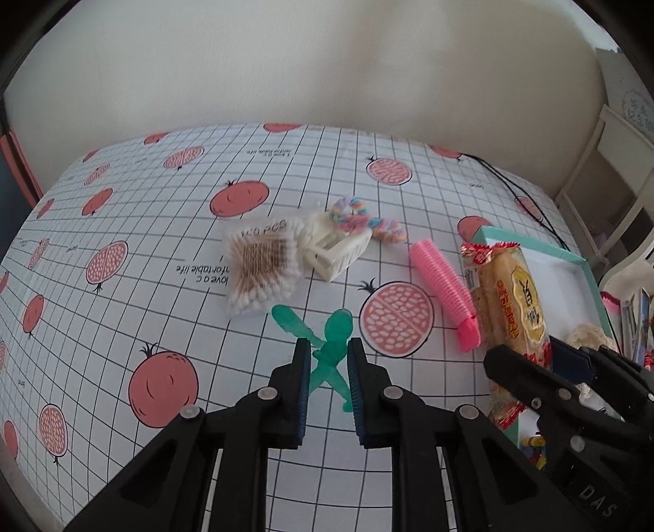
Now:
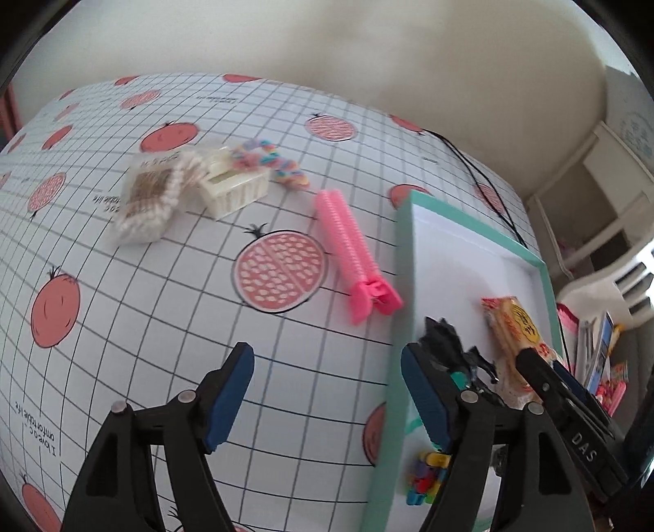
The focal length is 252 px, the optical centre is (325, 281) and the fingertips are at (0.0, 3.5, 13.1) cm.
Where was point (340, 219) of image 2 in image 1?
[439, 266]
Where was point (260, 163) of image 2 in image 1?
[367, 225]
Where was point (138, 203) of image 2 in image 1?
[255, 276]
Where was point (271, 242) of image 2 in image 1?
[384, 295]
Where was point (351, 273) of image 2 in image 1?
[459, 312]
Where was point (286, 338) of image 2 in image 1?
[418, 375]
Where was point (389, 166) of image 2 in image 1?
[449, 201]
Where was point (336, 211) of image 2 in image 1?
[434, 259]
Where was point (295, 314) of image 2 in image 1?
[420, 354]
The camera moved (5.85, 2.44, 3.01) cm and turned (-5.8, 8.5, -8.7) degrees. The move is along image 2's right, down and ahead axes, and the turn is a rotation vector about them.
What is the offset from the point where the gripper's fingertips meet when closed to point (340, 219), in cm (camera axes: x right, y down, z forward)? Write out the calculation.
Match in image 1: (439, 266)
Lens distortion: too large to triangulate
Estimated depth ≈ 18.3 cm
Right of the camera ≈ 1.1 cm
Down from the camera ≈ -4.7 cm
Offset = (right, down, depth) - fingertips = (1.1, -4.7, 18.3) - (0.0, 3.5, 13.1) = (1.1, -8.2, 5.2) cm
If I closed now, would that point be between the fingertips? no
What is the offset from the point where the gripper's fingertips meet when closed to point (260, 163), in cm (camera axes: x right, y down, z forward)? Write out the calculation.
Match in image 1: (367, 225)
Lens distortion: too large to triangulate
Estimated depth ≈ 15.9 cm
Right of the camera ≈ -4.6 cm
Down from the camera ≈ -8.4 cm
Offset = (right, down, depth) - fingertips = (-4.6, -8.4, 15.9) - (0.0, 3.5, 13.1) = (-4.6, -11.9, 2.8) cm
If I closed now, would that point be between the fingertips? no
